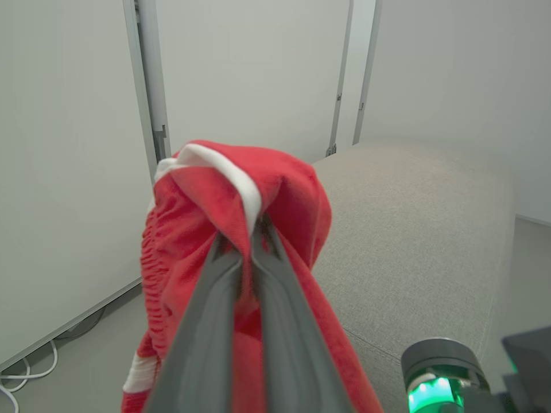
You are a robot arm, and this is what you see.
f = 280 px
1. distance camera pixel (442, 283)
The camera is 44.9 cm from pixel (442, 283).
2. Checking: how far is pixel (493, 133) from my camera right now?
122.5 cm.
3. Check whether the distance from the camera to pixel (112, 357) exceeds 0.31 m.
yep
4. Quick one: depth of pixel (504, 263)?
It's 54.5 cm away.
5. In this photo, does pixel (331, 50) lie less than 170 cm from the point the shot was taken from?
yep
